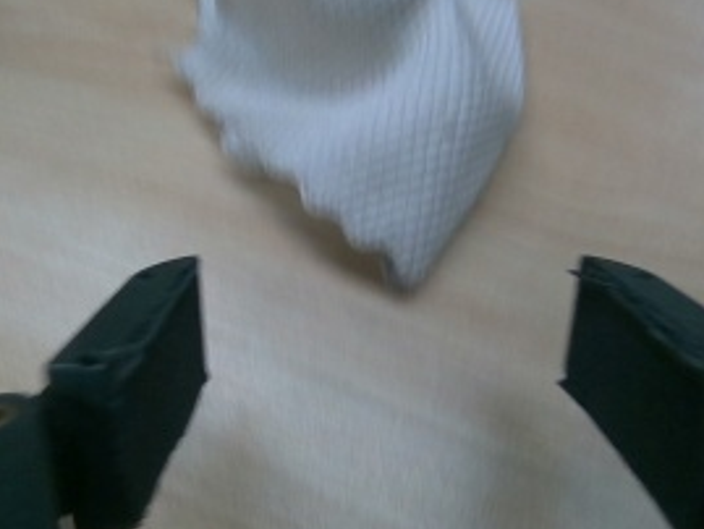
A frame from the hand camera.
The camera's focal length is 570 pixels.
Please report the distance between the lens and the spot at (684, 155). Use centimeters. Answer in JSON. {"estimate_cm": 16.2}
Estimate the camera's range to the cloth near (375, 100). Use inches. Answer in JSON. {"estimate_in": 5.8}
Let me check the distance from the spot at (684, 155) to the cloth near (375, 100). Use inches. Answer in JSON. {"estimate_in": 3.6}
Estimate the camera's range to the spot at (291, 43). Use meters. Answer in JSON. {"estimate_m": 0.164}
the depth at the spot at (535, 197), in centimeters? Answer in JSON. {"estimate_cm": 15.3}
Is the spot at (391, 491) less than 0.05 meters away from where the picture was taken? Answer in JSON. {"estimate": false}
